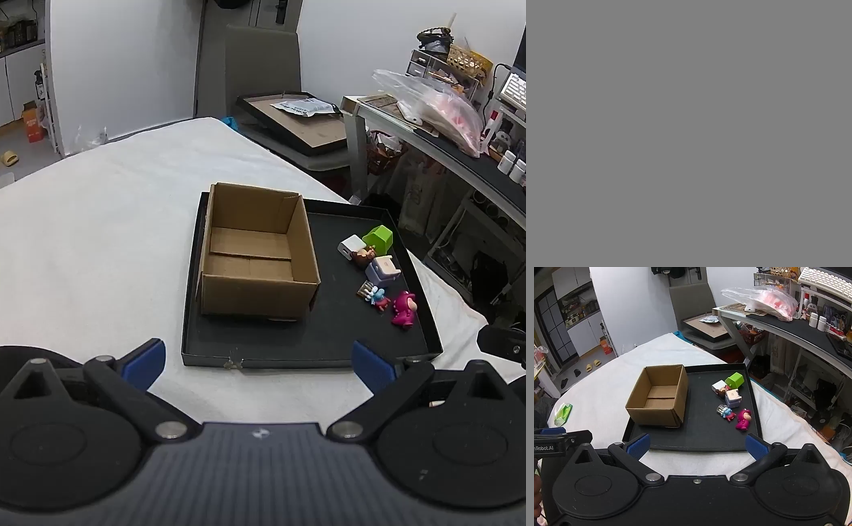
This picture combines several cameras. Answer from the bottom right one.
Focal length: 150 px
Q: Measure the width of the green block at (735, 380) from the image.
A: I'd estimate 5.8 cm.
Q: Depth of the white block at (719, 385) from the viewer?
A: Its depth is about 48.7 cm.
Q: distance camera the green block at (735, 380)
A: 45.5 cm.
